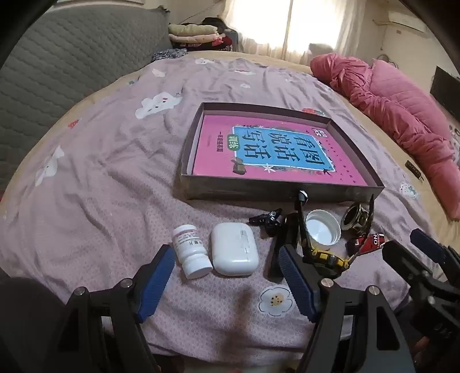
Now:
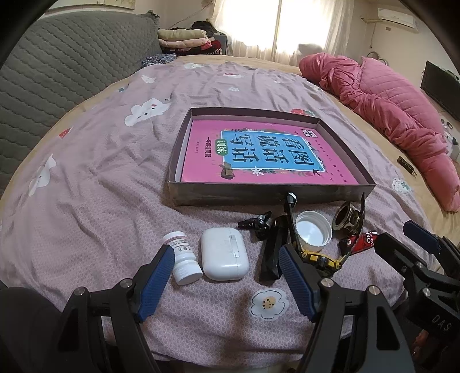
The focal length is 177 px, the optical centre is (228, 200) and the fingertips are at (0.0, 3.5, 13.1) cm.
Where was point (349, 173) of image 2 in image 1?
[358, 174]
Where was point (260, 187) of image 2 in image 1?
[271, 184]
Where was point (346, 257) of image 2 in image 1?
[354, 257]
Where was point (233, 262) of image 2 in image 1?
[243, 257]
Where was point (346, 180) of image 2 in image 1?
[355, 181]
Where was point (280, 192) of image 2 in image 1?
[290, 190]
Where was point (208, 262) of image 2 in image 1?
[218, 257]
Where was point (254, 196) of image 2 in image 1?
[265, 193]
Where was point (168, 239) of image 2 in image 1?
[178, 232]
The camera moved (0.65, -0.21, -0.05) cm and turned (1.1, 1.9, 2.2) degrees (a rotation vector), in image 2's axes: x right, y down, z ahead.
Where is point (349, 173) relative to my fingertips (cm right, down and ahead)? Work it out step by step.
In image 1: (358, 174)
Lens distortion: too large to triangulate
Estimated depth ≈ 26.1 cm
Right of the camera ≈ 21.8 cm
Down from the camera ≈ -4.9 cm
Offset = (right, down, depth) − fingertips = (21.8, -4.9, 26.1) − (0.0, 3.5, 13.1) = (21.8, -8.4, 13.0) cm
Between the fingers? no
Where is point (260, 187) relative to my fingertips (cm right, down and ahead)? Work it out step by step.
In image 1: (271, 184)
Lens distortion: small
Without the rotation = (271, 184) rotated by (-1.1, -1.9, -2.2) degrees = (264, 186)
Disparity in x = 264 − 260 = 4 px, too small to triangulate
Estimated depth ≈ 19.1 cm
Right of the camera = (x − centre x) × depth / focal length = (260 − 228) × 19.1 / 177 = 3.5 cm
Down from the camera = (y − centre y) × depth / focal length = (187 − 200) × 19.1 / 177 = -1.4 cm
Offset = (right, down, depth) − fingertips = (3.5, -1.4, 19.1) − (0.0, 3.5, 13.1) = (3.5, -4.9, 6.0) cm
Between the fingers? no
